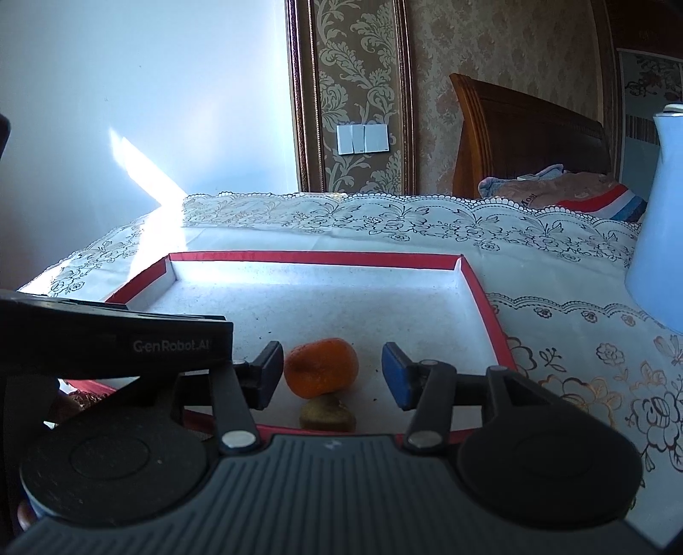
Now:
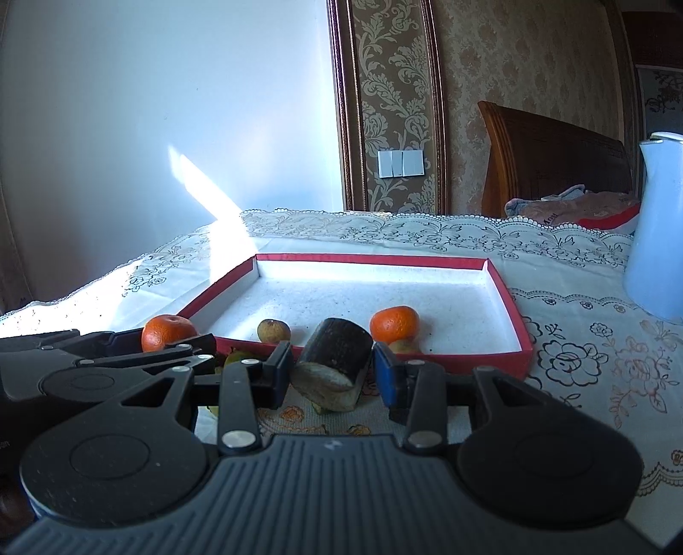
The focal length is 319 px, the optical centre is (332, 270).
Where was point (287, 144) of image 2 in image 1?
[236, 120]
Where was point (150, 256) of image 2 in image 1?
[80, 255]
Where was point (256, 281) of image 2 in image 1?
[171, 286]
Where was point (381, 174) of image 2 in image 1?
[340, 150]
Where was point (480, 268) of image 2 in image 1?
[452, 267]
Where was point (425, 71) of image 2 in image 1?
[392, 40]
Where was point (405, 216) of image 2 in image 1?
[362, 197]
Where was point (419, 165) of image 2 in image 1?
[383, 141]
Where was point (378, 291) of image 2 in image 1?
[313, 300]
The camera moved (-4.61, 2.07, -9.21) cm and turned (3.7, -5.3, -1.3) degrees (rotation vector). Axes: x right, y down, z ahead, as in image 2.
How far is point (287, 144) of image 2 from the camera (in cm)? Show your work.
Same point in image 1: (236, 120)
Lens distortion: too large to triangulate
Depth ~ 93.7 cm
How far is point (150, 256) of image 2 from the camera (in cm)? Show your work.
Same point in image 1: (80, 255)
Lens distortion: too large to triangulate
Depth ~ 59.2 cm
